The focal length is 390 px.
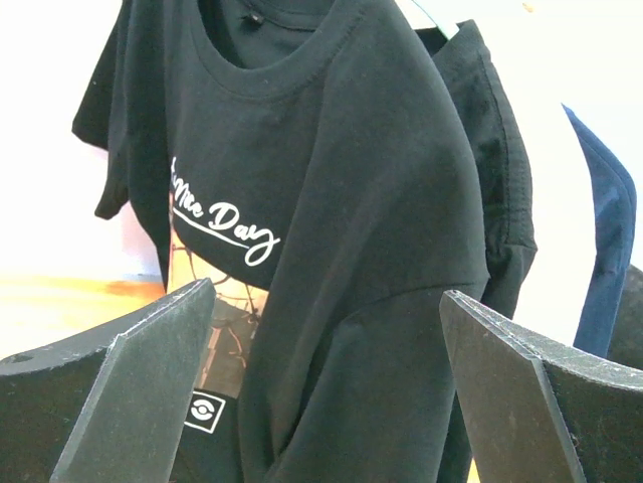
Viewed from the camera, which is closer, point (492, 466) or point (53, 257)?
point (492, 466)

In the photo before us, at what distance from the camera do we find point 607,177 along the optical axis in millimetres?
338

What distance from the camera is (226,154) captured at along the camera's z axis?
27.2 centimetres

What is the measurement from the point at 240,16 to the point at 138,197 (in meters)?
0.222

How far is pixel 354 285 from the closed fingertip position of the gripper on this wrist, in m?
0.074

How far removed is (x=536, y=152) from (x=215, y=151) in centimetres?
22.9

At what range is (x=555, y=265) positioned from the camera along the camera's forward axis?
0.327 m

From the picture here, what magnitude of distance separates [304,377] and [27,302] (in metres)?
0.485

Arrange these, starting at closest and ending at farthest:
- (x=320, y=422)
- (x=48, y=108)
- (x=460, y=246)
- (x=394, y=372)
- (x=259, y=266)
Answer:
1. (x=460, y=246)
2. (x=394, y=372)
3. (x=320, y=422)
4. (x=259, y=266)
5. (x=48, y=108)

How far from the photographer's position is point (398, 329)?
20.7 centimetres

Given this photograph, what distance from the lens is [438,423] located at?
0.184 meters

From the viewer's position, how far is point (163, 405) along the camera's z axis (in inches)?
4.20

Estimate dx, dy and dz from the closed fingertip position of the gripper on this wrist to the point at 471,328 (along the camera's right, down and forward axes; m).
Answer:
(0.043, 0.006, -0.034)

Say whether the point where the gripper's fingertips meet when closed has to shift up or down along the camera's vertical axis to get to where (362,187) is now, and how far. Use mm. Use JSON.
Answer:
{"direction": "up", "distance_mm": 48}

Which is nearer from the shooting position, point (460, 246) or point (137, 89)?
point (460, 246)

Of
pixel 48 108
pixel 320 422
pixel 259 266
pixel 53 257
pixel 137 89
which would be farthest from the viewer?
pixel 53 257

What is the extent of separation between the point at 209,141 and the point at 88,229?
42.0 centimetres

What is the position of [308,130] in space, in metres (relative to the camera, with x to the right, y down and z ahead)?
(-0.011, -0.067, 0.231)

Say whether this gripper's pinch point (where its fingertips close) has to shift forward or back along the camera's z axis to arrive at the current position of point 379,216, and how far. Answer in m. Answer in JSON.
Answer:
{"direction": "forward", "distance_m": 0.048}

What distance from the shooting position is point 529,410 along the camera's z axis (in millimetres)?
82

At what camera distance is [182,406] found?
0.396ft

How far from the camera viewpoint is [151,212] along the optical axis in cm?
41.9

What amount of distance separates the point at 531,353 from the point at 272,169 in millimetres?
205

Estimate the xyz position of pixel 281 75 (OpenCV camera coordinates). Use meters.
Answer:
(-0.027, -0.100, 0.231)

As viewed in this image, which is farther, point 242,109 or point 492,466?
point 242,109

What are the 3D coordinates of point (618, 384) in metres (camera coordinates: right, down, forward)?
(0.045, 0.022, 0.061)

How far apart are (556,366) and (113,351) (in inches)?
3.52
